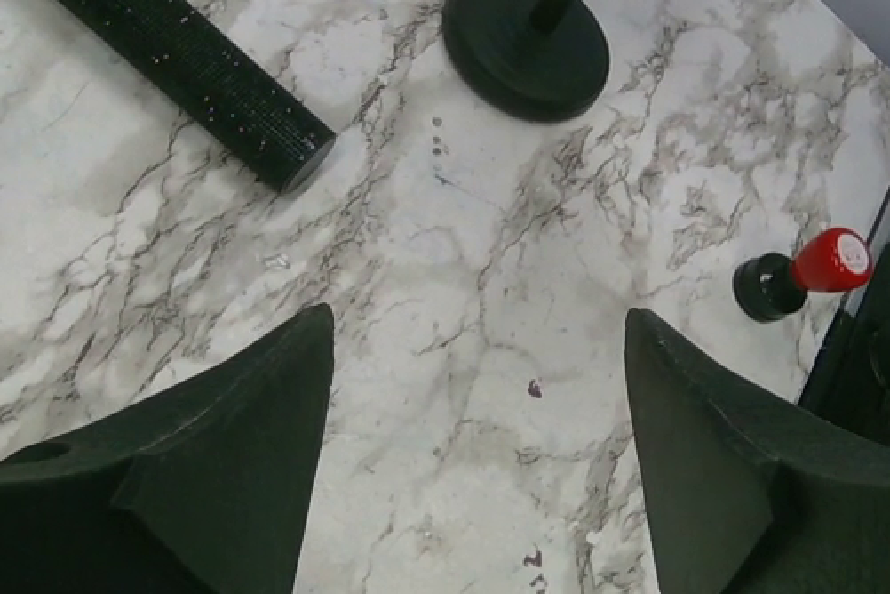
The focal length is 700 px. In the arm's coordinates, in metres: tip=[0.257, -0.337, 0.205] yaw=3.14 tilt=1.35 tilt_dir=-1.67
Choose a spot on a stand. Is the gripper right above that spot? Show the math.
Stand: pixel (526, 41)
Where the gripper would land: (320, 450)
Offset right in the picture ≈ 0.089 m
Offset up in the picture ≈ 0.237 m
Picture right, in the arm's axes = (cos(yaw), sin(yaw)) = (cos(3.14), sin(3.14)) = (-1.000, 0.002)
Picture up, in the arm's axes = (-sin(yaw), cos(yaw)) = (-0.002, -1.000)
Move = offset right × picture right + offset up × picture up = 0.089 × (-1.000, 0.002) + 0.237 × (-0.002, -1.000) = (-0.089, -0.237) m
New position = tip + move = (0.257, -0.337) + (-0.089, -0.237) = (0.168, -0.574) m
Distance to move = √((-0.089)² + (-0.237)²) = 0.253 m
Lined up (within 0.02 m)? 0.253 ≥ 0.02, so no
